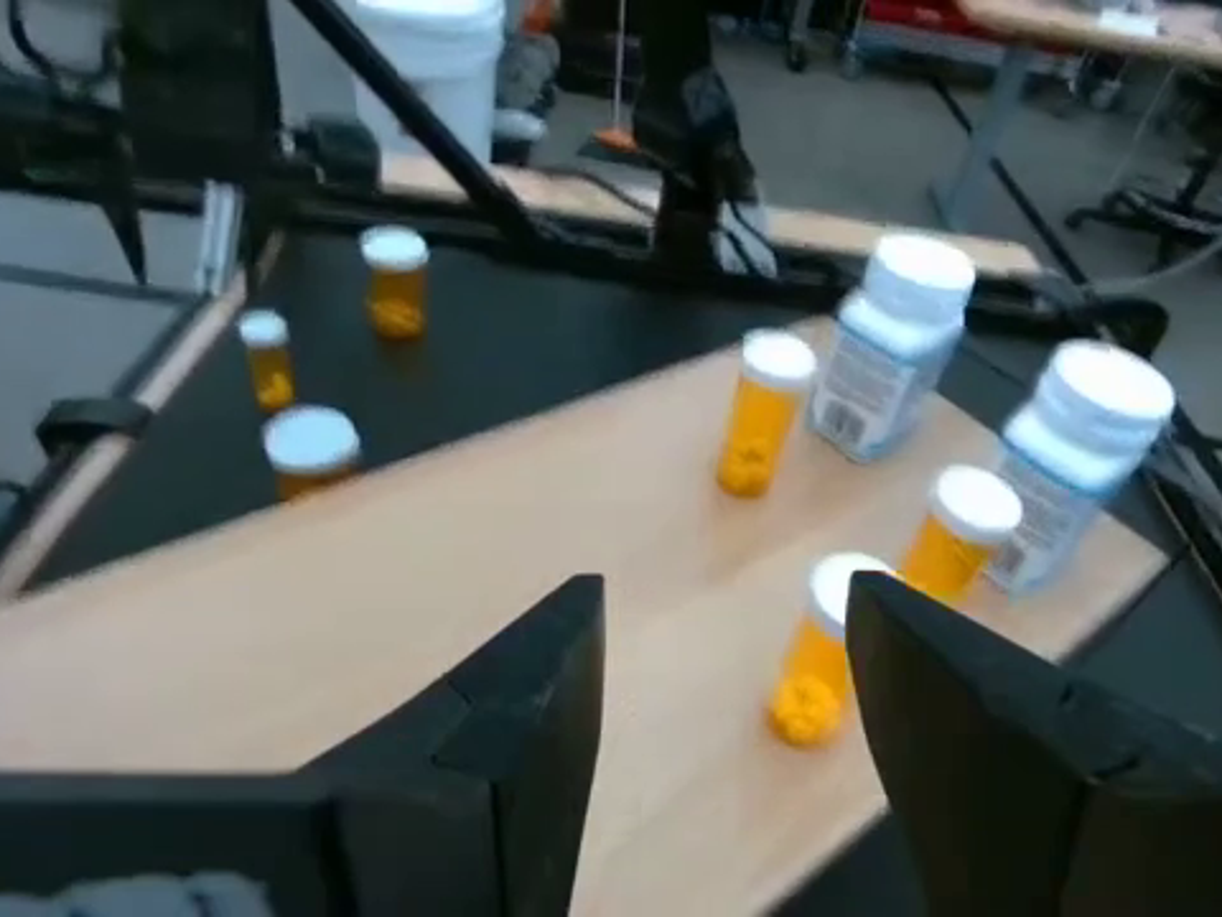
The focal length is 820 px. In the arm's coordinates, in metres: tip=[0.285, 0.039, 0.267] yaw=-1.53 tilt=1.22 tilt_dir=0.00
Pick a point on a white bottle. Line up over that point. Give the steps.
White bottle: pixel (899, 334)
Spot straight below the gripper: below the picture
Offset right in the picture ≈ 0.095 m
Offset up in the picture ≈ 0.198 m
Picture right, in the arm's axes = (cos(yaw), sin(yaw)) = (cos(-1.53), sin(-1.53)) = (0.041, -0.999)
Picture up, in the arm's axes = (-sin(yaw), cos(yaw)) = (0.999, 0.041)
Move = offset right × picture right + offset up × picture up = 0.095 × (0.041, -0.999) + 0.198 × (0.999, 0.041) = (0.202, -0.087) m
Target = tip + move = (0.285, 0.039) + (0.202, -0.087) = (0.487, -0.048) m
Length of the move = √(0.202² + (-0.087)²) = 0.220 m
Already lined up (within 0.02 m)? 0.220 ≥ 0.02, so no
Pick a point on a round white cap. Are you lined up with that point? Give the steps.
Round white cap: pixel (311, 436)
Spot straight below the gripper: below the picture
Offset right in the picture ≈ -0.164 m
Offset up in the picture ≈ 0.265 m
Picture right, in the arm's axes = (cos(yaw), sin(yaw)) = (cos(-1.53), sin(-1.53)) = (0.041, -0.999)
Picture up, in the arm's axes = (-sin(yaw), cos(yaw)) = (0.999, 0.041)
Move = offset right × picture right + offset up × picture up = -0.164 × (0.041, -0.999) + 0.265 × (0.999, 0.041) = (0.258, 0.175) m
Target = tip + move = (0.285, 0.039) + (0.258, 0.175) = (0.543, 0.214) m
Length of the move = √(0.258² + 0.175²) = 0.312 m
Lined up (within 0.02 m)? 0.312 ≥ 0.02, so no
